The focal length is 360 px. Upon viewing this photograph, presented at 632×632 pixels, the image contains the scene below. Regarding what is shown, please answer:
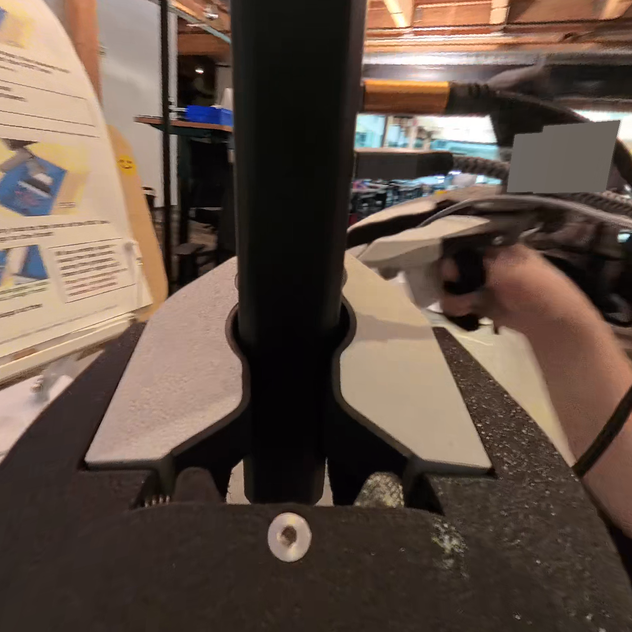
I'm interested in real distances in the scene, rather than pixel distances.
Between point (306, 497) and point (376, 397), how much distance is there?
0.05 m

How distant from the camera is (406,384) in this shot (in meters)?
0.08

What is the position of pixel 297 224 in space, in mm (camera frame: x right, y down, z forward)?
(-4, -19, 70)

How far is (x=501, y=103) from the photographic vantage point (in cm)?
15.2

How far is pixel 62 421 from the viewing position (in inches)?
2.65

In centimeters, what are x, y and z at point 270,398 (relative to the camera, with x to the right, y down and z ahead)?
(-1.2, 1.9, 9.0)

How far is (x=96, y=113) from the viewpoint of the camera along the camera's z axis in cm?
35.1

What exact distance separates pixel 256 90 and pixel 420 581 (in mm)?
76

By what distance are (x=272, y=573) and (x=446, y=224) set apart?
0.24m

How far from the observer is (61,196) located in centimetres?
32.1

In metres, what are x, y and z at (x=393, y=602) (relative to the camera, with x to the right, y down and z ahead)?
(0.009, 0.034, 0.048)

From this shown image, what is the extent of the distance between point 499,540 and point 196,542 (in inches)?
1.70

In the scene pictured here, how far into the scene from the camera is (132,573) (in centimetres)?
4.8

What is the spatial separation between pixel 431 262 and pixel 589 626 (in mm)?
215

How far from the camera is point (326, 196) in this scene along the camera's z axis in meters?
0.07

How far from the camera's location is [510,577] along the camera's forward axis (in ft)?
0.17

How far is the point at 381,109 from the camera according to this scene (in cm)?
8.4
